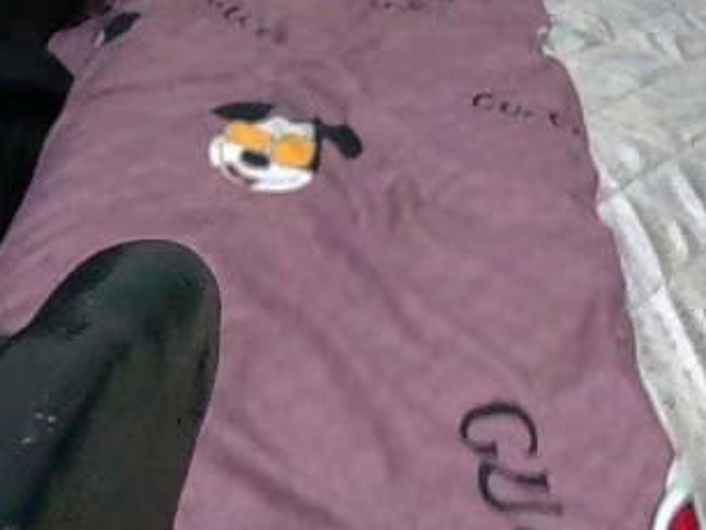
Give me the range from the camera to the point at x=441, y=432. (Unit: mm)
Somewhere near 499 mm.
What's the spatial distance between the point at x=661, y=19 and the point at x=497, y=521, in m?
I'd say 0.779 m.
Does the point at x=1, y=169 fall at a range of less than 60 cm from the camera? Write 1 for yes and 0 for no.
0
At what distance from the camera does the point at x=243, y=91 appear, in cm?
It's about 81.4 cm away.
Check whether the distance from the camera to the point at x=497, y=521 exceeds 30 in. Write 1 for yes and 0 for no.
0
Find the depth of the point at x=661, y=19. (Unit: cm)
Looks like 104.8 cm.
